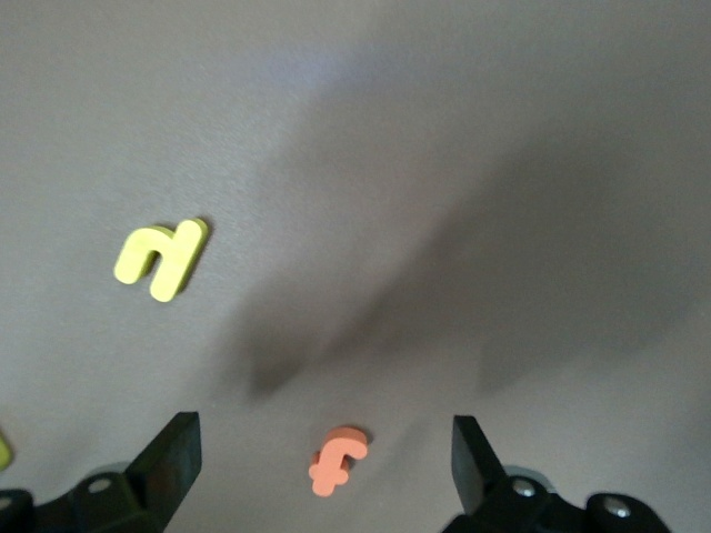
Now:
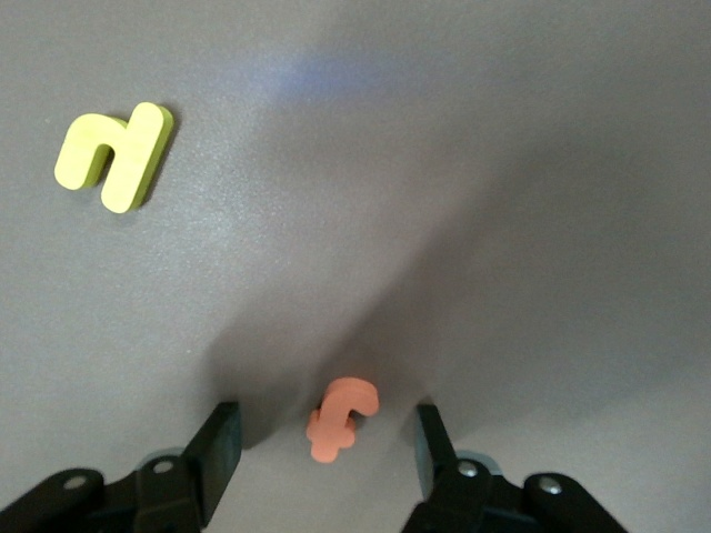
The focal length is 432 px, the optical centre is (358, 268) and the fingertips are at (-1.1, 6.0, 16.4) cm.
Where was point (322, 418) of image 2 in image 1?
[321, 461]
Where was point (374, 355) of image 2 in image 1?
[365, 406]
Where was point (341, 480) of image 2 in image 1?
[337, 509]
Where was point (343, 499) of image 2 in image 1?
[338, 525]
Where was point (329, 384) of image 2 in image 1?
[327, 434]
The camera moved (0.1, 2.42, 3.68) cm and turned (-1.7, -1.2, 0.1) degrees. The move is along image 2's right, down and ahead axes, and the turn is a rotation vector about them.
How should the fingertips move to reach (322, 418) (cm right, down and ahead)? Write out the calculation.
Same point in image 1: (321, 461)
Lens distortion: small
Without the rotation = (321, 461) rotated by (1.7, 1.2, -0.1) degrees = (331, 446)
Parallax in y = 446 - 418 = 28 px
Pixels from centre = 446 - 268 = 178 px
Depth = (focal length * move down - pixels from centre * move ahead) / parallax = (432 * 2.42 - 178 * 3.68) / 28 = (1045.44 - 655.04) / 28 = 390.4 / 28 = 13.9 cm
Right of the camera = (x - centre x) * depth / focal length = (322 - 358) * 13.9 / 432 = -1.2 cm
Down from the camera = (y - centre y) * depth / focal length = (418 - 268) * 13.9 / 432 = 4.8 cm
Offset = (right, down, depth) - fingertips = (-1.2, 4.8, 13.9) - (-1.1, 6.0, 16.4) = (-0.1, -1.2, -2.5) cm
Between the fingers? maybe
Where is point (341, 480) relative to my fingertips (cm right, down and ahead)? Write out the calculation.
Same point in image 1: (337, 509)
Lens distortion: small, but the parallax is too slight for a reliable depth
Depth by eye: about 15.6 cm
Right of the camera = (x - centre x) * depth / focal length = (341 - 358) * 15.6 / 432 = -0.6 cm
Down from the camera = (y - centre y) * depth / focal length = (480 - 268) * 15.6 / 432 = 7.7 cm
Offset = (right, down, depth) - fingertips = (-0.6, 7.7, 15.6) - (-1.1, 6.0, 16.4) = (0.5, 1.7, -0.8) cm
Between the fingers? maybe
